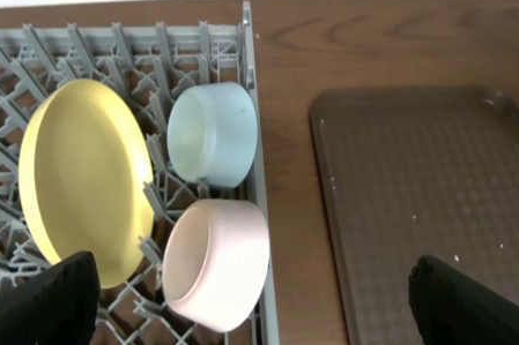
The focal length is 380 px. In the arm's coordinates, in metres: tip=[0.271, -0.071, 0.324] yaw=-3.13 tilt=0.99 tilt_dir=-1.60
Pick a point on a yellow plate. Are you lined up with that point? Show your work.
Yellow plate: pixel (84, 160)
Spot straight below the gripper: (232, 331)
Gap right in the picture ≈ -0.144 m
Gap up in the picture ≈ 0.140 m
Picture right, in the arm's axes = (cos(yaw), sin(yaw)) = (cos(-3.13), sin(-3.13)) = (-1.000, -0.012)
Picture up, in the arm's axes = (-sin(yaw), cos(yaw)) = (0.012, -1.000)
Move = gap right × picture right + gap up × picture up = -0.144 × (-1.000, -0.012) + 0.140 × (0.012, -1.000) = (0.146, -0.138) m
New position = tip + move = (0.271, -0.071) + (0.146, -0.138) = (0.417, -0.209) m
Distance to move = √(0.146² + (-0.138)²) = 0.201 m
Lined up (within 0.02 m)? 0.201 ≥ 0.02, so no
